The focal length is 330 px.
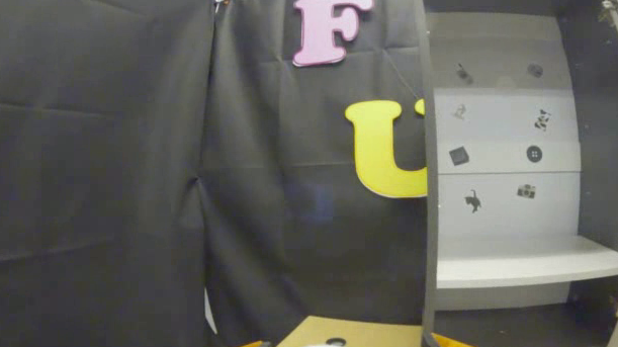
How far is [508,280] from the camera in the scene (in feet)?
1.35

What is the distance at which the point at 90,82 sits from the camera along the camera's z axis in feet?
2.63

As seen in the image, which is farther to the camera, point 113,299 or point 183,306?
point 183,306

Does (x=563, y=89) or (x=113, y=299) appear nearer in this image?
(x=563, y=89)

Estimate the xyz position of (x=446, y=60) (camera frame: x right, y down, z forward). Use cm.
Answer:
(33.3, -32.3, 70.2)

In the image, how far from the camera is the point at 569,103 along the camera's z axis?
0.59 m

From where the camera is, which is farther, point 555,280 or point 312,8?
point 312,8

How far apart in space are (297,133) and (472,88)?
57.3cm

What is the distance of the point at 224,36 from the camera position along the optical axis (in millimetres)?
1215

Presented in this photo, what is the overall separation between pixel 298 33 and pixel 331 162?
22.76 inches

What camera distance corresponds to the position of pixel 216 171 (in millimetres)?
1135

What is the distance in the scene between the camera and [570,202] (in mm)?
594

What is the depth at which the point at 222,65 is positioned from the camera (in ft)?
3.88

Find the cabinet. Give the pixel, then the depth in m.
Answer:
[511,145], 0.652 m

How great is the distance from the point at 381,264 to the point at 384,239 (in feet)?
0.31

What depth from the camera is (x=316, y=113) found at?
3.417ft

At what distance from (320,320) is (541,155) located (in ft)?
2.94

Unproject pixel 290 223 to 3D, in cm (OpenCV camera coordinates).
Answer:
(-6.1, 18.4, 104.4)
